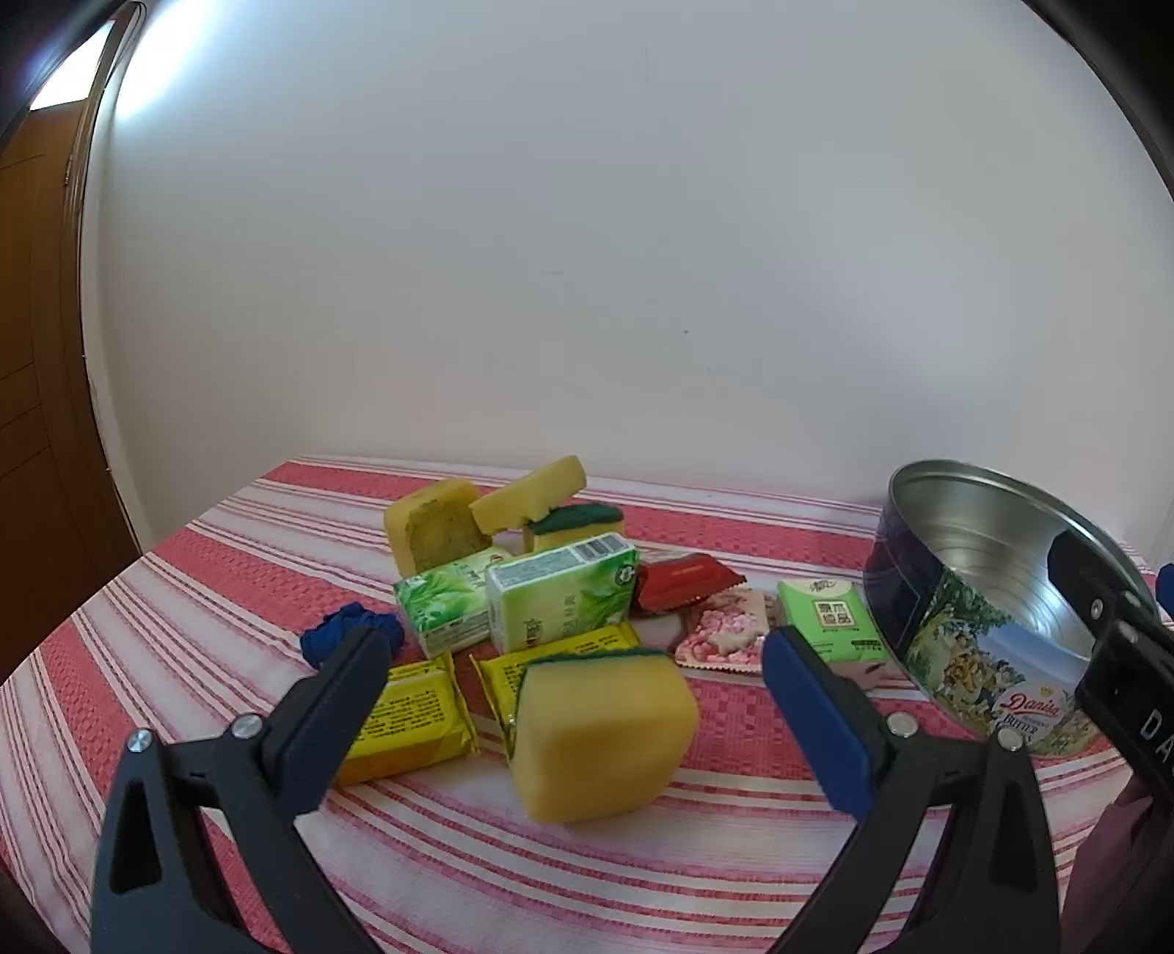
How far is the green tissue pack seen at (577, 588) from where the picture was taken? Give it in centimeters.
Maybe 21.3 centimeters.

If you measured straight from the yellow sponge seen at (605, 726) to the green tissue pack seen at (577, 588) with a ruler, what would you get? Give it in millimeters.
I'd say 101 millimeters.

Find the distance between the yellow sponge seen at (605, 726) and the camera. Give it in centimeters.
Depth: 11.4 centimeters.

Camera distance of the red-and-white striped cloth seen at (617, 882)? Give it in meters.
0.120 meters.

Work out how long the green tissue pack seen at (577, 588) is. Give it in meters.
About 0.076 meters, I think.

